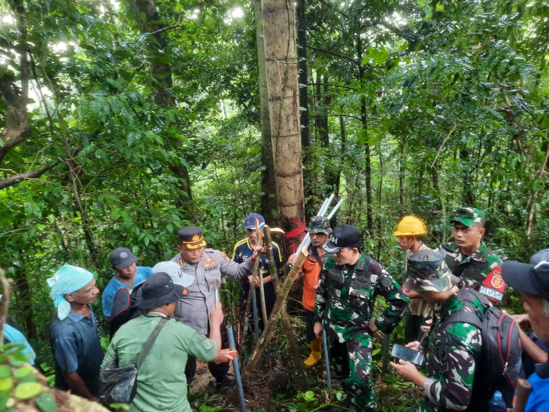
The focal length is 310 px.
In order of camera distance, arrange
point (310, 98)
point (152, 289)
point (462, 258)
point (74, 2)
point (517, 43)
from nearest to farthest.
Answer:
1. point (152, 289)
2. point (462, 258)
3. point (74, 2)
4. point (517, 43)
5. point (310, 98)

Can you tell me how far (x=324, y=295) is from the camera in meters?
3.34

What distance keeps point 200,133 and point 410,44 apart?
16.4 ft

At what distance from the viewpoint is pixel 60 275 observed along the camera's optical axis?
246 cm

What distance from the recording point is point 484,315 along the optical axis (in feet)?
6.39

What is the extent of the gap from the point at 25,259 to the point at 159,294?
2.76 meters

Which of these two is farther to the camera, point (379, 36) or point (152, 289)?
point (379, 36)

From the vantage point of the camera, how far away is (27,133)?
3469 mm

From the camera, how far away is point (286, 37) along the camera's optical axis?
3.17m

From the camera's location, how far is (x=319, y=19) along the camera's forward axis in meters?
6.43

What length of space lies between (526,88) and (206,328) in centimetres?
552

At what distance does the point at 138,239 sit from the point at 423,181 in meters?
5.13

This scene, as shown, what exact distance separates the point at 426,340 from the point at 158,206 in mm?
3786

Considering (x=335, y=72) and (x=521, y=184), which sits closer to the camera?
(x=521, y=184)

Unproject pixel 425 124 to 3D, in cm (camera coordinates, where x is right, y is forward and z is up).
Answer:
(226, 471, 122)

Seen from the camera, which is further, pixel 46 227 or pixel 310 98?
pixel 310 98

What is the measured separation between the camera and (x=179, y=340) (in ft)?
6.84

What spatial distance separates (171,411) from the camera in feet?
6.93

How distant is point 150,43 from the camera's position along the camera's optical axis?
4.47 meters

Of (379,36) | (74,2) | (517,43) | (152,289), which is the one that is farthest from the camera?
(379,36)

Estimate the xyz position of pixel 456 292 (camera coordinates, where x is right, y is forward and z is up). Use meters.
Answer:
(1.17, 2.02, -0.56)

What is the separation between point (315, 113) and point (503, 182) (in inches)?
158

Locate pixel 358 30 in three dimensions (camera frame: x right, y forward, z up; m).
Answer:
(1.64, 6.16, 3.42)
